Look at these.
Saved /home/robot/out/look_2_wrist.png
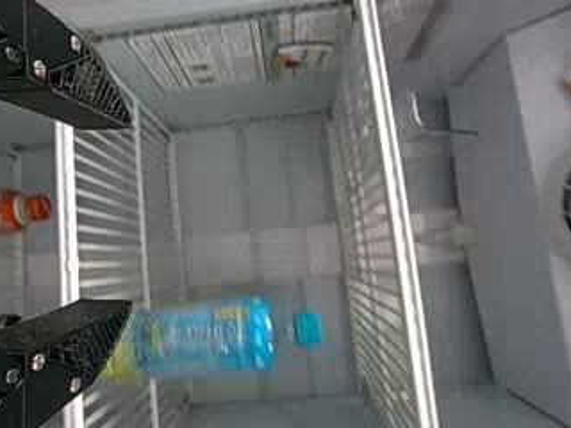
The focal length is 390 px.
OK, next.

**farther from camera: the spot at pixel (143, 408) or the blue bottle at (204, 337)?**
the spot at pixel (143, 408)

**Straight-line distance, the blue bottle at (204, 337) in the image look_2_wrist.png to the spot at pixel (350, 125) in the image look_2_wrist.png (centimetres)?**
about 30.9 cm

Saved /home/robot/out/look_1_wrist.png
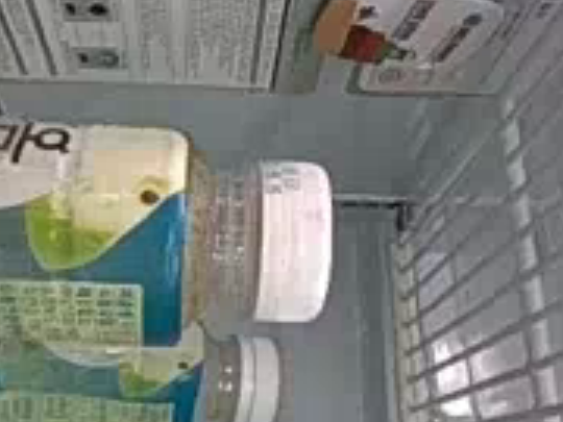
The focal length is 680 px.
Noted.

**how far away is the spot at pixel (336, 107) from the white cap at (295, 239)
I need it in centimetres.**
about 20.1 cm

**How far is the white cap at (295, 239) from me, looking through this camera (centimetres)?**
about 15.1 cm

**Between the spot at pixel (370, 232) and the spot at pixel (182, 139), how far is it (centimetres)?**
about 33.6 cm

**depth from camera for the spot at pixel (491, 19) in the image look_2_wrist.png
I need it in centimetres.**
about 44.4 cm

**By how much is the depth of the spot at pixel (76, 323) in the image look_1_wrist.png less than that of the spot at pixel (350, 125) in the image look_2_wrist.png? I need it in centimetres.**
34.5 cm

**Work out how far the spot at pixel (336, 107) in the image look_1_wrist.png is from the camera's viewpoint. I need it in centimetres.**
about 34.2 cm

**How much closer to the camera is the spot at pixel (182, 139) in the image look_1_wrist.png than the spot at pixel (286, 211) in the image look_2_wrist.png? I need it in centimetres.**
52.3 cm

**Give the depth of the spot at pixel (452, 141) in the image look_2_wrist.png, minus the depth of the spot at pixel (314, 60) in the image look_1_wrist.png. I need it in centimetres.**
7.9 cm

